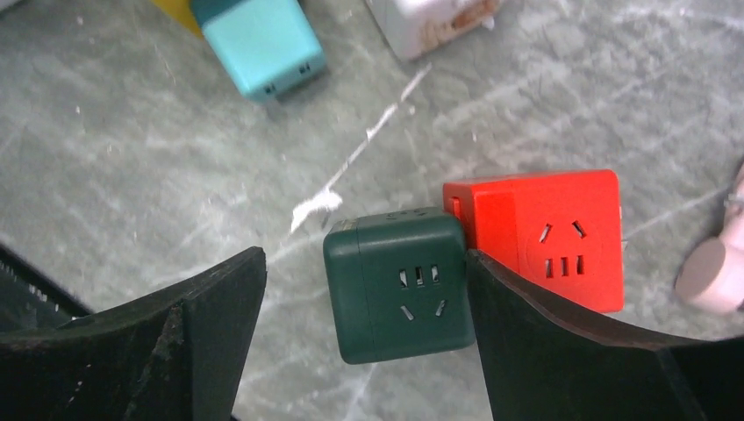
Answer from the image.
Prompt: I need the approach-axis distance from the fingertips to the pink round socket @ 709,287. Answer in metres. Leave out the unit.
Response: 0.008

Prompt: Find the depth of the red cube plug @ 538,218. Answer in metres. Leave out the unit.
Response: 0.148

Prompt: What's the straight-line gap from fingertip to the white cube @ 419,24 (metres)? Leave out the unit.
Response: 0.097

